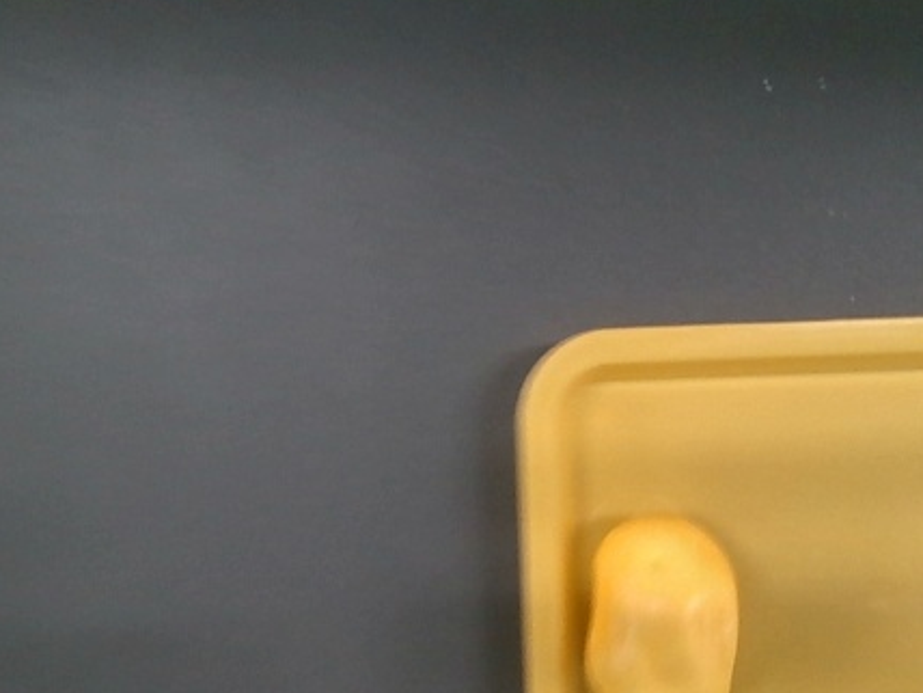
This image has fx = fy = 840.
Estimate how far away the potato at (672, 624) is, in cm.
33.8
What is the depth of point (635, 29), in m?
0.346
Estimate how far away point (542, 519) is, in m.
0.353
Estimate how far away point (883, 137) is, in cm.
35.3
